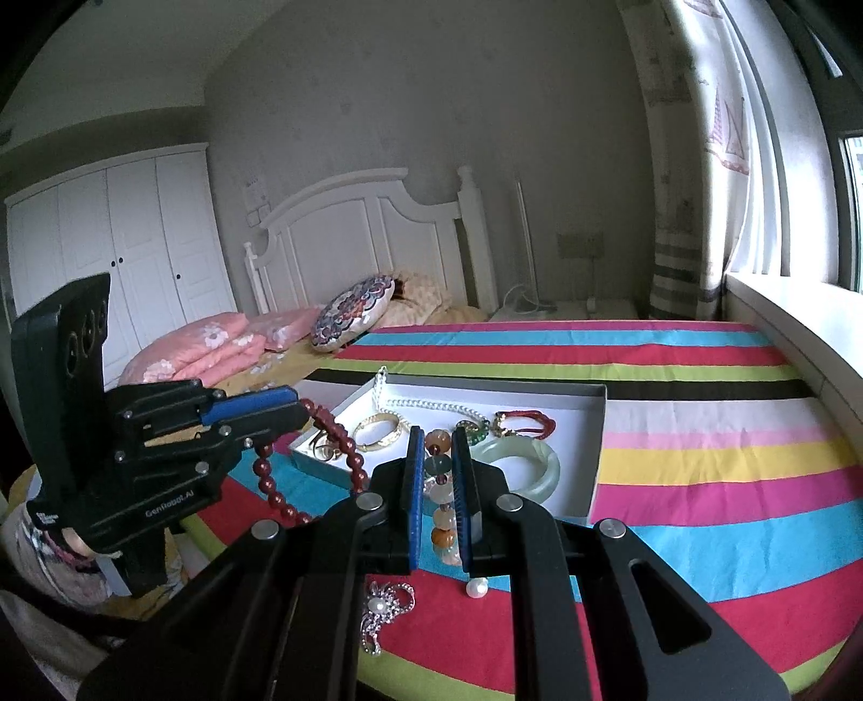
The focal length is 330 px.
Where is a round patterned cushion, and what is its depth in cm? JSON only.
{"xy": [361, 305], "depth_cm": 108.6}
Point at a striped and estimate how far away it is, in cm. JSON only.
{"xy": [621, 466], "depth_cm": 24.2}
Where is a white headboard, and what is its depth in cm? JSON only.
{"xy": [349, 227], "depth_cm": 143.2}
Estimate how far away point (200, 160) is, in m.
1.70
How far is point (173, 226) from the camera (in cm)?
164.8
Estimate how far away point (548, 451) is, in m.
0.26
